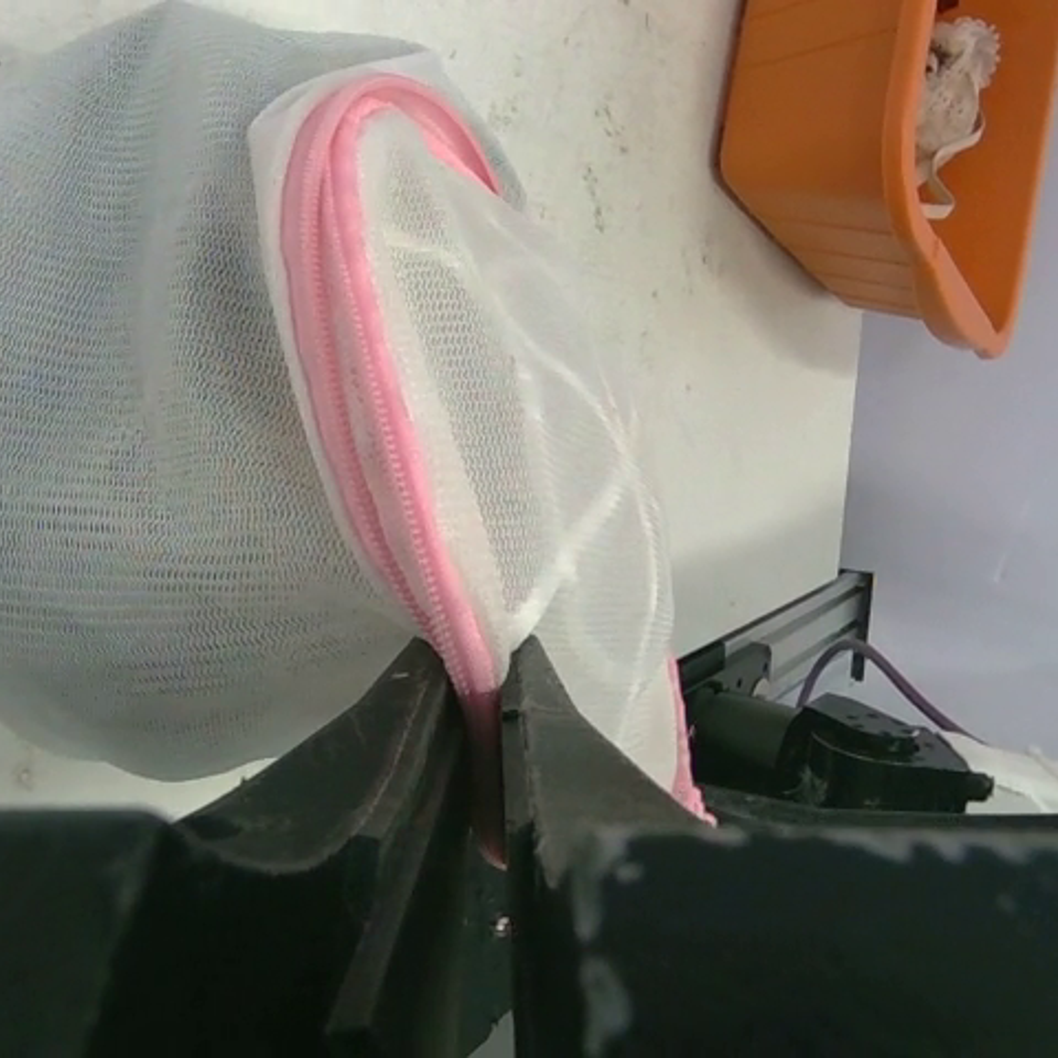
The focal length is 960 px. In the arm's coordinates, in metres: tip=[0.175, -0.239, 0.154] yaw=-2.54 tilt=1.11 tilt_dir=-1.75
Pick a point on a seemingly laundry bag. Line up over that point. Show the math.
Seemingly laundry bag: pixel (243, 402)
Spot straight below the gripper: (17, 541)
Gap right in the image ≈ -0.016 m, ignoring height (the point only appears right of the landing spot because of the viewpoint)
Gap up in the image ≈ 0.037 m
Image right, in the arm's axes = (cos(yaw), sin(yaw)) = (cos(-2.54), sin(-2.54)) = (-0.824, -0.566)
Image up, in the arm's axes = (-sin(yaw), cos(yaw)) = (0.566, -0.824)
Move = gap right * image right + gap up * image up = -0.016 * (-0.824, -0.566) + 0.037 * (0.566, -0.824) = (0.034, -0.021) m
New position = tip + move = (0.175, -0.239) + (0.034, -0.021) = (0.209, -0.260) m
Distance to move = sqrt(0.034^2 + (-0.021)^2) = 0.040 m
Lined up already (within 0.02 m)? 0.040 >= 0.02, so no
